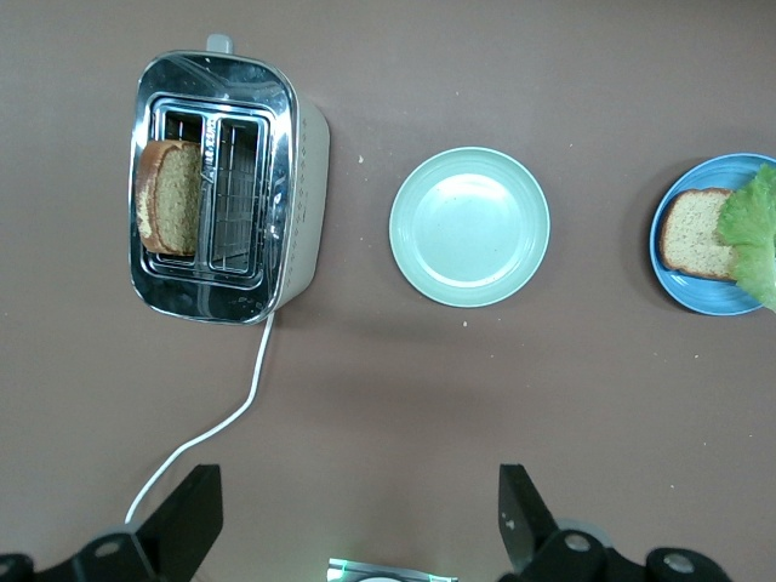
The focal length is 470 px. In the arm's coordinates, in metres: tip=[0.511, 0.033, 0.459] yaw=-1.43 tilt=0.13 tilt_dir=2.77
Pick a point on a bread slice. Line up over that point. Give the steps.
Bread slice: at (167, 182)
Spot straight below the gripper: (406, 273)
Offset right in the image ≈ -0.201 m
Offset up in the image ≈ 0.113 m
Image right, in the arm's axes = (cos(yaw), sin(yaw)) = (cos(-1.43), sin(-1.43)) = (0.140, -0.990)
Image up, in the arm's axes = (-sin(yaw), cos(yaw)) = (0.990, 0.140)
Move = offset right × image right + offset up × image up = -0.201 × (0.140, -0.990) + 0.113 × (0.990, 0.140) = (0.084, 0.215) m
New position = tip + move = (0.511, 0.033) + (0.084, 0.215) = (0.595, 0.248) m
Length of the move = √(0.084² + 0.215²) = 0.231 m
Lined up before moving (within 0.02 m)? 0.231 ≥ 0.02, so no
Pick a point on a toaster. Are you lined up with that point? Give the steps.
Toaster: at (260, 133)
Spot straight below the gripper: (406, 273)
Offset right in the image ≈ -0.124 m
Offset up in the image ≈ 0.155 m
Image right, in the arm's axes = (cos(yaw), sin(yaw)) = (cos(-1.43), sin(-1.43)) = (0.140, -0.990)
Image up, in the arm's axes = (-sin(yaw), cos(yaw)) = (0.990, 0.140)
Move = offset right × image right + offset up × image up = -0.124 × (0.140, -0.990) + 0.155 × (0.990, 0.140) = (0.136, 0.144) m
New position = tip + move = (0.511, 0.033) + (0.136, 0.144) = (0.647, 0.177) m
Length of the move = √(0.136² + 0.144²) = 0.198 m
Lined up (within 0.02 m)? 0.198 ≥ 0.02, so no
